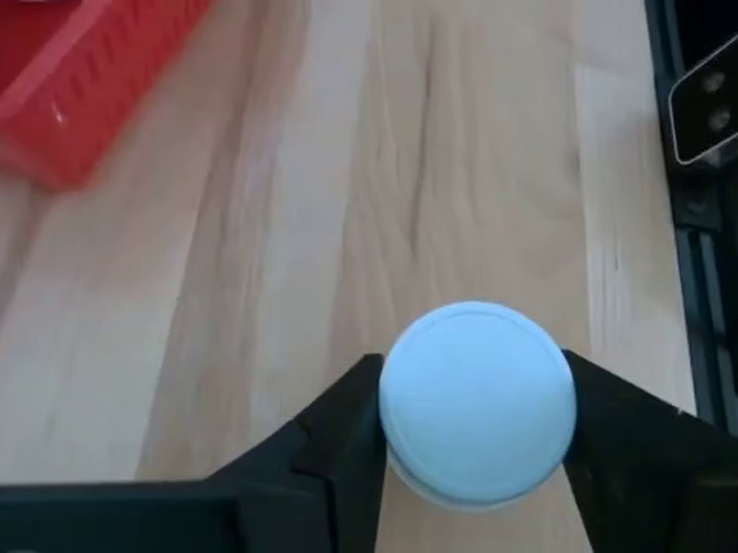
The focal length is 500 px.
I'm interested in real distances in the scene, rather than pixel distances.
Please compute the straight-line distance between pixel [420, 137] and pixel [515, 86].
2.1 in.
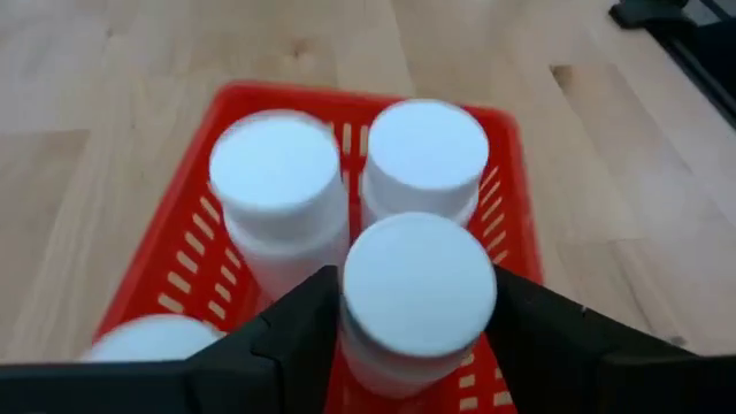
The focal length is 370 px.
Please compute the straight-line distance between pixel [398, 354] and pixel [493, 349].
1.4 in.
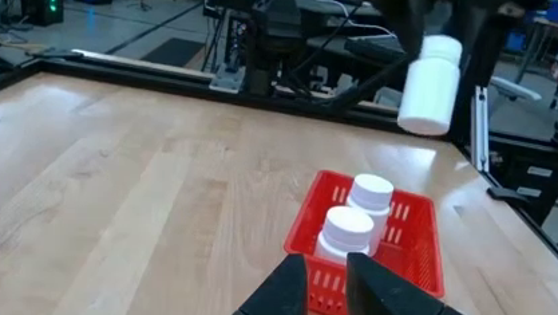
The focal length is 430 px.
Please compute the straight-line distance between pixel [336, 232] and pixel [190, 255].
4.9 in.
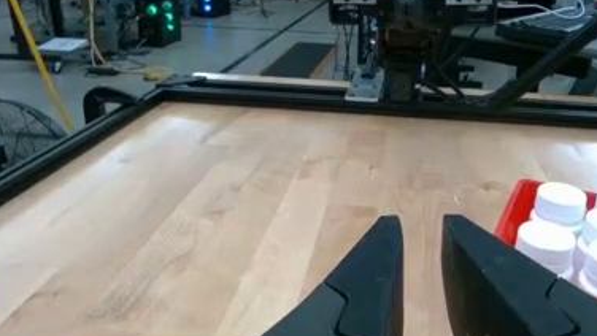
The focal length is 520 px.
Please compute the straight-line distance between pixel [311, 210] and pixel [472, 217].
5.8 in.
